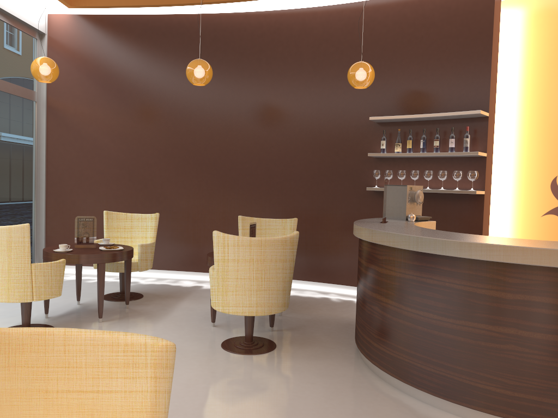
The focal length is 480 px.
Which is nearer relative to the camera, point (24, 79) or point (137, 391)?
point (137, 391)

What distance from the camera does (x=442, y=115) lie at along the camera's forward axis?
5.46 metres

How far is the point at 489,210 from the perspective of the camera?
554 cm

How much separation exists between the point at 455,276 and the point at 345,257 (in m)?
3.45

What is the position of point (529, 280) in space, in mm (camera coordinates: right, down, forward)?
(1411, 403, 2717)

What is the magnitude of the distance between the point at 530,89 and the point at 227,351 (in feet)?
15.3

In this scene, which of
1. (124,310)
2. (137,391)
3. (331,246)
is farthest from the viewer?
(331,246)

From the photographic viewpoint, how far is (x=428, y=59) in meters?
5.80

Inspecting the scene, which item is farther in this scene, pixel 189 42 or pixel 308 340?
pixel 189 42

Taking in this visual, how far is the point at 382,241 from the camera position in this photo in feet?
11.2

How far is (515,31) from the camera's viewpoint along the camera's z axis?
5.92 meters

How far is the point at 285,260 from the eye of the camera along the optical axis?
3.92 m

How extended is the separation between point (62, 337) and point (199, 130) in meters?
5.85

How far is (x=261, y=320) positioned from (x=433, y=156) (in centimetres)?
274

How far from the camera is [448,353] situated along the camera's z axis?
300 cm

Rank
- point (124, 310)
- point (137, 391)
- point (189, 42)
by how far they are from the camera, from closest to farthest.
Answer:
point (137, 391)
point (124, 310)
point (189, 42)

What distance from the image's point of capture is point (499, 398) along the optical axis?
2813 millimetres

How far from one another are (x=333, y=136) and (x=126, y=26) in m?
3.43

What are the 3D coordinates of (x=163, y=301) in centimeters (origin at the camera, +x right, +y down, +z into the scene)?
(-135, 108, 566)

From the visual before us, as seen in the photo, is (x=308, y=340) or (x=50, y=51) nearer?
(x=308, y=340)

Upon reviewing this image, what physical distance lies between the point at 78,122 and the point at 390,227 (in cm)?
529

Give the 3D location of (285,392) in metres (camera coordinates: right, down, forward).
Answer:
(0.04, 1.24, 3.26)

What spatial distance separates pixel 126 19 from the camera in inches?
275
